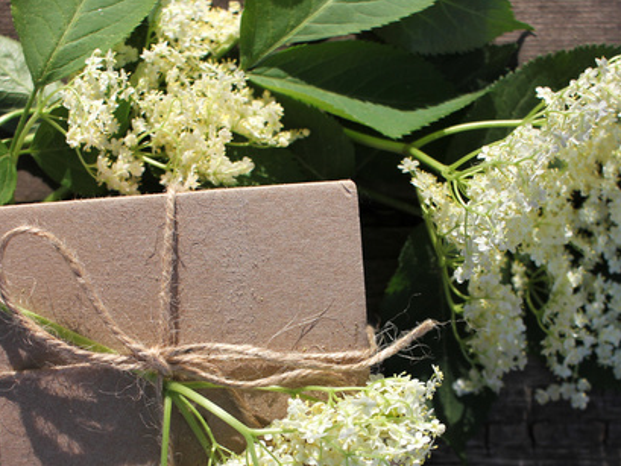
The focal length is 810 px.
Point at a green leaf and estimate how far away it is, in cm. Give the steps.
Location: (363, 85)
Edges: (254, 70), (482, 94)
Span in pixels = √((482 − 254)² + (94 − 70)²) = 229 px
Physical span ≈ 8.2 cm
Depth = focal length × physical span / span in pixels = 810 × 8.2 / 229 = 29.0 cm
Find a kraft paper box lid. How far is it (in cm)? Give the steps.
Location: (214, 298)
Edges: (5, 465), (351, 182)
Span in pixels = √((351 − 5)² + (465 − 182)²) = 447 px
Physical span ≈ 13.8 cm
Depth = focal length × physical span / span in pixels = 810 × 13.8 / 447 = 25.0 cm
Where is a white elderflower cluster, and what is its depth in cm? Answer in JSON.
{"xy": [564, 229], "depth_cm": 29.0}
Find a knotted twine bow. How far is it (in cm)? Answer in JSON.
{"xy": [176, 354], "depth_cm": 23.9}
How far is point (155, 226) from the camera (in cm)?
25.0
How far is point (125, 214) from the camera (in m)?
0.25
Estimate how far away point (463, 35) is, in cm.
30.7
